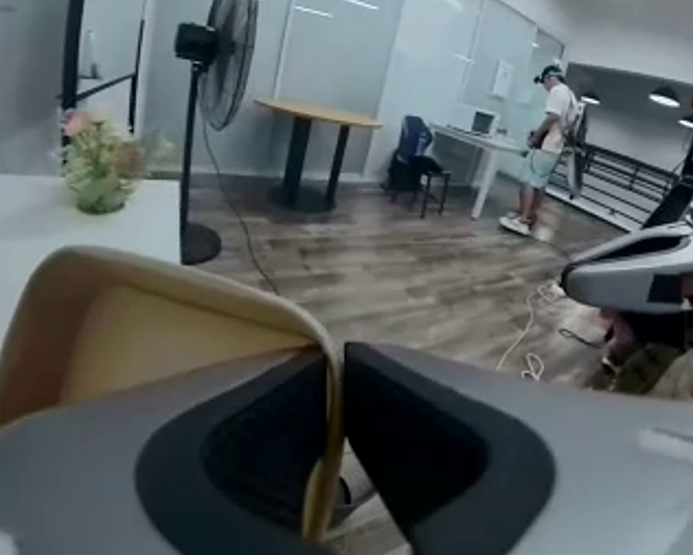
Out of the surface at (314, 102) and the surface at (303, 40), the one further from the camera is the surface at (314, 102).
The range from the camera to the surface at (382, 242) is 7.5ft.
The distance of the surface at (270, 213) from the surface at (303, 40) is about 5.2ft.
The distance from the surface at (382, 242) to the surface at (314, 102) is 5.0ft.
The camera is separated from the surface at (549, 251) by 9.2ft.
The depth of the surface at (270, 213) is 7.4ft.
